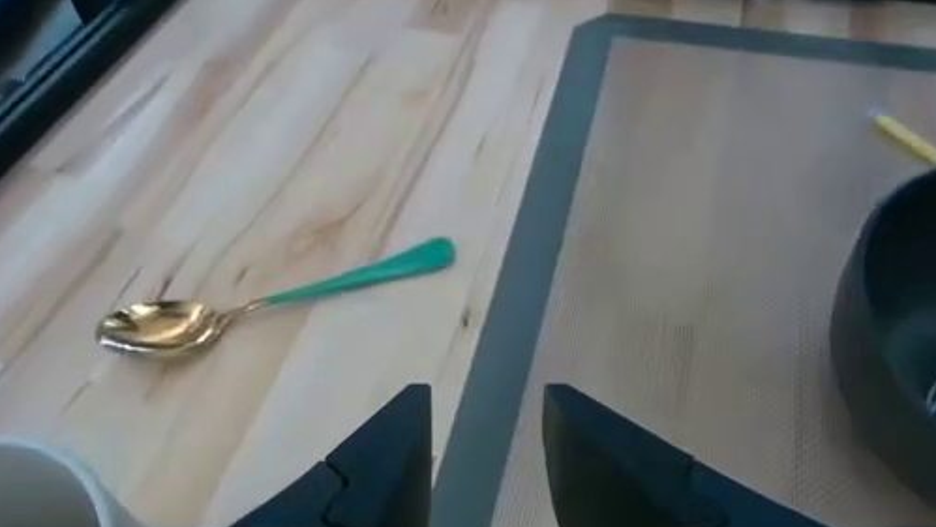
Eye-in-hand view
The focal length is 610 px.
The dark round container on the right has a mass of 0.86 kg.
Tell me the along-axis distance from the gripper's tips to the bowl at (920,314). (in millimetres) Leave out the unit. -> 149
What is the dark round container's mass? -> 0.86 kg
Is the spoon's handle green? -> Yes, the spoon's handle is green.
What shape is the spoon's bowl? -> The spoon's bowl is oval.
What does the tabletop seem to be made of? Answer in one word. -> Wood
How far must the arm move sideways so the gripper is aligned with the spoon at (269,304)? (in millimetres) Leave out the unit. Use signs: + is right. -> -93
